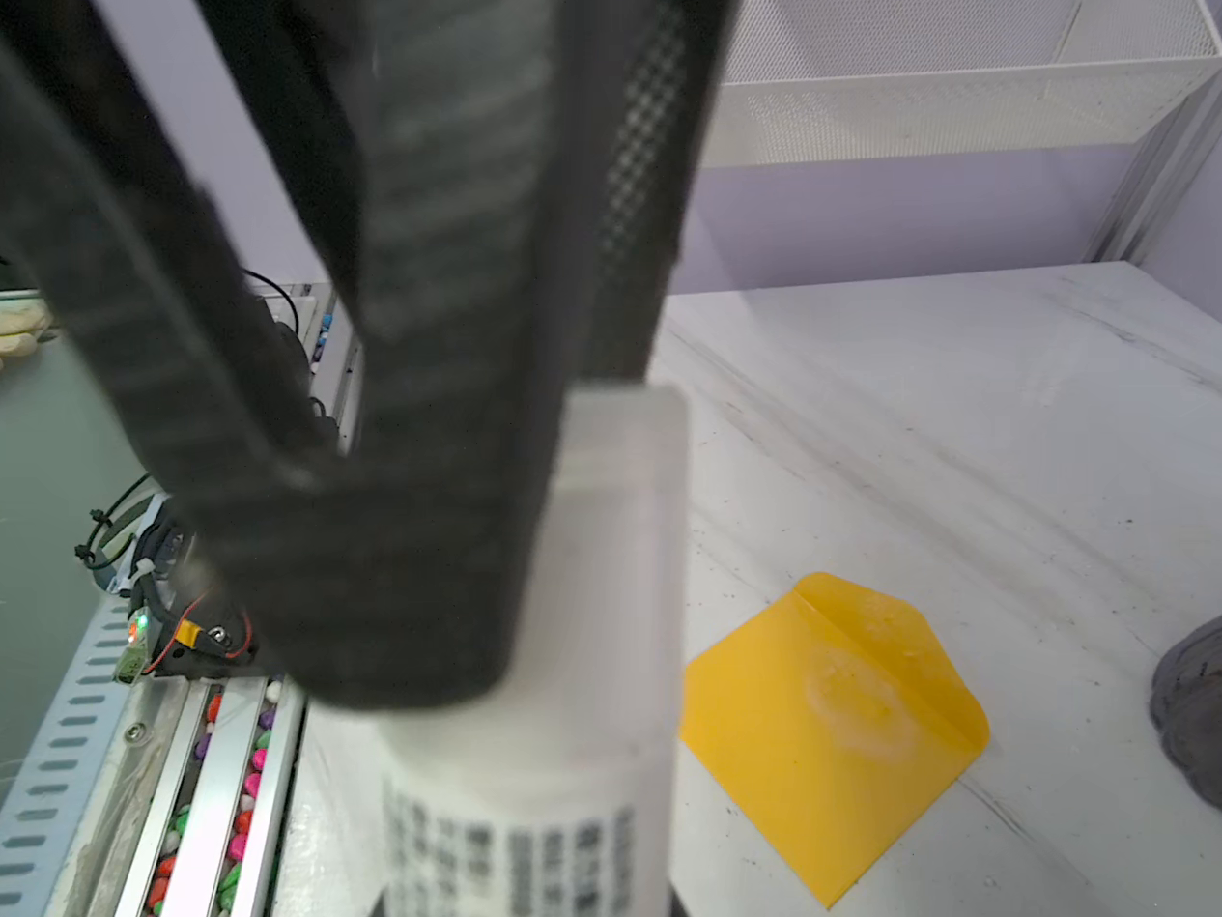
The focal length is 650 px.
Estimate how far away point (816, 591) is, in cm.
36.0
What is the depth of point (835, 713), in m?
0.319
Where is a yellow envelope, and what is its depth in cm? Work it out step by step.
Pixel: (831, 724)
Edges: (737, 804), (935, 637)
Size in pixels = √((935 - 737)² + (804 - 637)²) = 259 px
Physical size ≈ 12.3 cm
Distance = focal length × physical size / size in pixels = 650 × 12.3 / 259 = 30.9 cm
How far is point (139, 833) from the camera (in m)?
0.294
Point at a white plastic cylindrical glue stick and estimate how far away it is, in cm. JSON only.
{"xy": [534, 837], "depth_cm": 4.8}
